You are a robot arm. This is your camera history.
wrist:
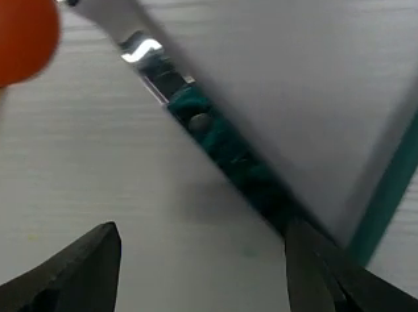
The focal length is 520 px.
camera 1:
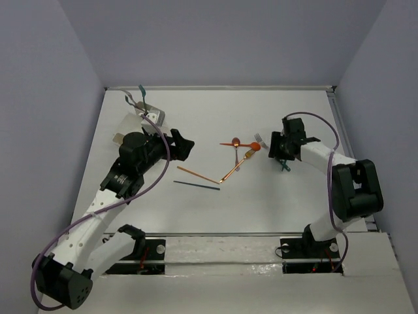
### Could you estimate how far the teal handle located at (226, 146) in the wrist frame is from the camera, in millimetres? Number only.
163

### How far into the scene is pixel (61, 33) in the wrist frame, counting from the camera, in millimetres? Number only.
171

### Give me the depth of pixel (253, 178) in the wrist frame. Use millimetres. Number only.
164

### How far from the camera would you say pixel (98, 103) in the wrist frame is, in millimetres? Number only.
175

